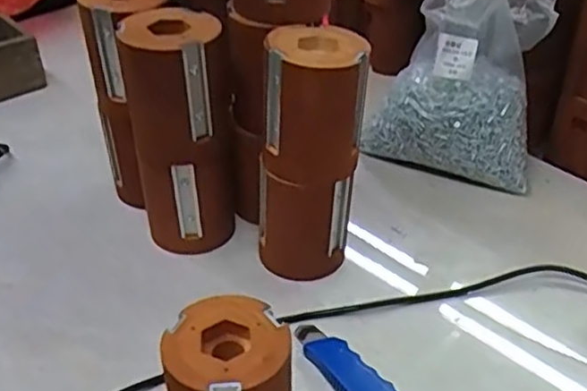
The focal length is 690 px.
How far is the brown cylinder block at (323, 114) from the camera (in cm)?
53.8
